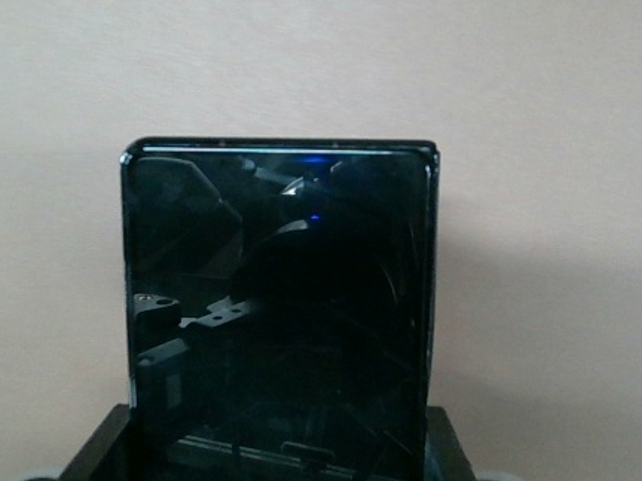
### Estimate the camera's range to the surface at [332, 40].
(1) 21.1 cm (2) 44.1 cm
(1)

### The surface at [477, 432] to the surface at [369, 327], how far?
(1) 12.5 cm (2) 3.5 cm (3) 6.6 cm (4) 1.8 cm
(1)

### From the camera's point of view, which is nearer: the surface at [369, 327] or the surface at [477, 432]?
(1) the surface at [369, 327] (2) the surface at [477, 432]
(1)

### From the camera's point of view, is the surface at [434, 453] more than 8 cm away?
(1) No (2) Yes
(2)

### What distance is the surface at [312, 48] from the camera at?
(1) 21.2 cm (2) 38.0 cm
(1)

### Say the depth of the surface at [556, 165].
(1) 21.7 cm (2) 6.5 cm (3) 11.9 cm
(1)

### Does the surface at [156, 88] sit beyond the 40 cm mark from the camera?
(1) No (2) Yes
(1)

